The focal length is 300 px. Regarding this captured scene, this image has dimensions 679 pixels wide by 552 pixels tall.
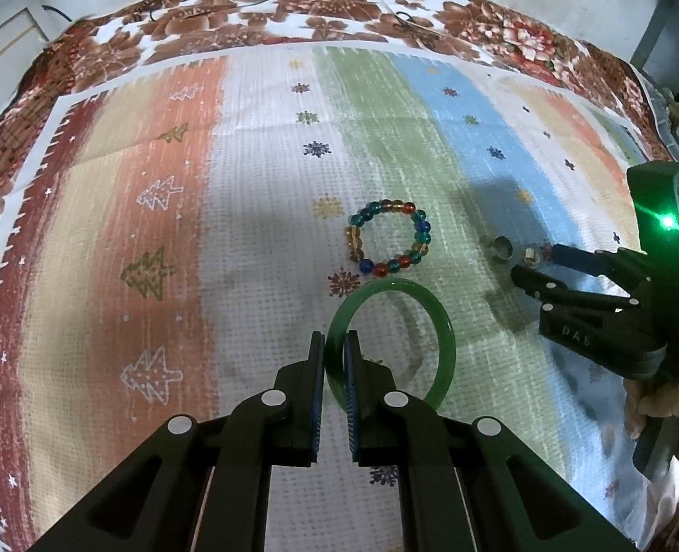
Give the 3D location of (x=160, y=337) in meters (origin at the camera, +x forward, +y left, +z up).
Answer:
(0.161, 0.111, -0.039)

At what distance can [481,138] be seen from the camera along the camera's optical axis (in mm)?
279

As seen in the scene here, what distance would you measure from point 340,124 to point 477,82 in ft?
0.900

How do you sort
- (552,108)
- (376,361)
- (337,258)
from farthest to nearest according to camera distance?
(552,108), (337,258), (376,361)

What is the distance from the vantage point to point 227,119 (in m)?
0.249

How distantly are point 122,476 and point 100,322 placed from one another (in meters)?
0.165

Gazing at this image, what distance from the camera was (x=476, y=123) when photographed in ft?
0.958

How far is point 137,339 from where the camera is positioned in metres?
0.157

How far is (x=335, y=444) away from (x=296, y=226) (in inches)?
5.58

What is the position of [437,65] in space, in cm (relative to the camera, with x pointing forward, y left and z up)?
(35.7, -15.2, 31.8)

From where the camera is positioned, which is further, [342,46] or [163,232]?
[342,46]

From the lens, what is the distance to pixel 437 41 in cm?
41.6

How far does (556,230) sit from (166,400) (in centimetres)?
34.5

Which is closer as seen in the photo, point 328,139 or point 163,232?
point 163,232

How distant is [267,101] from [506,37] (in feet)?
2.139

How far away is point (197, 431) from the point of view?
0.199ft

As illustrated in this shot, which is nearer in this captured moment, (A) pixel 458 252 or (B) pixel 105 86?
(A) pixel 458 252

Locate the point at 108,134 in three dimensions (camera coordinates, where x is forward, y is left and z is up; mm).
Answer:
(235, 259, 157)

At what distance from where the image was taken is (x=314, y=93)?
28.0 centimetres

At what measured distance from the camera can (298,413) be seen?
7.2cm

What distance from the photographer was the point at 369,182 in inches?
9.01

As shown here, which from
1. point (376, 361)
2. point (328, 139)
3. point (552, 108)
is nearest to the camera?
point (376, 361)

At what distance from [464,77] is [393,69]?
0.412 ft
